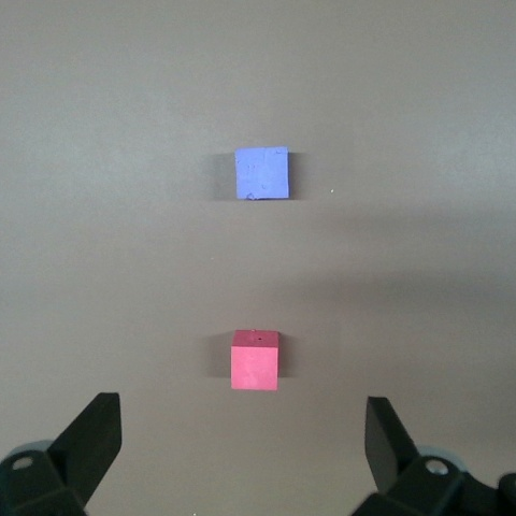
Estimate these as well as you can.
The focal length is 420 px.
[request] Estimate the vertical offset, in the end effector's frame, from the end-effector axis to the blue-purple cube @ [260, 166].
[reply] Go 146 mm up.
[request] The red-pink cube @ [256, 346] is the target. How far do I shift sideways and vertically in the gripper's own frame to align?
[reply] Move the gripper 8 mm left and 77 mm down.
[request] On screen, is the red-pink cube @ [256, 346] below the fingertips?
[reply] No.
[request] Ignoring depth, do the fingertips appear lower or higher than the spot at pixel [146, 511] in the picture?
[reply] The fingertips are higher in the picture.
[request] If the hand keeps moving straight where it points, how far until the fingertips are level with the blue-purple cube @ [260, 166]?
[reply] Something like 337 mm.
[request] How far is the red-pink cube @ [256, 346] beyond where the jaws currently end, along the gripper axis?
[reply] Approximately 364 mm.
